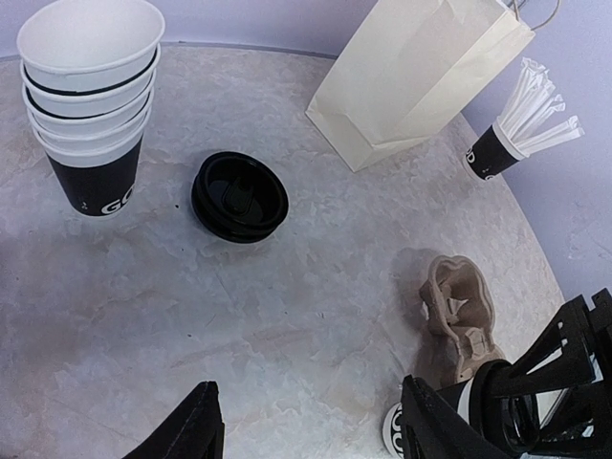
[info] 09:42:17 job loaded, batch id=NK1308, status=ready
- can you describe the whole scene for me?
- it looks like a takeaway drinks setup seen from above, with stacked cups and black lids on the left and a pale paper bag near the top. wrapped straws stand in a small cup at the upper right. black gripper fingers reach in along the bottom and right, close to another cup and a brown moulded holder.
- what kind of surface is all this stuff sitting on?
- a grey, stone-looking tabletop
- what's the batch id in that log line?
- NK1308
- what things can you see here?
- there's a stack of paper cups, black lids, a paper bag, a cup of wrapped straws, a brown cardboard-looking holder and a cup by the gripper.
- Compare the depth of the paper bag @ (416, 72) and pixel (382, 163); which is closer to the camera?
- the paper bag @ (416, 72)
